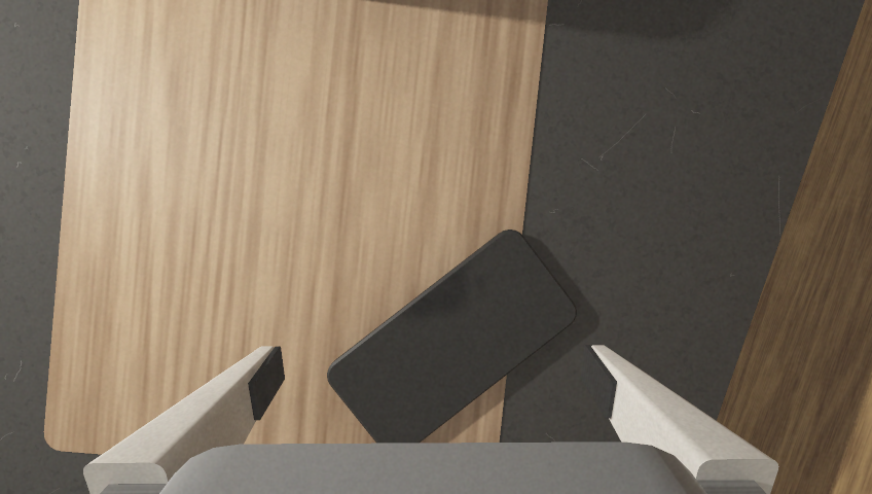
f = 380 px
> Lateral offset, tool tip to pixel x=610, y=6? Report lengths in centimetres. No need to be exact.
11 centimetres to the right
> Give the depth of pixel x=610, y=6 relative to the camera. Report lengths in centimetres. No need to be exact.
24 centimetres
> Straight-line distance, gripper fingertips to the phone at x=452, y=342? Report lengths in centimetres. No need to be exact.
12 centimetres
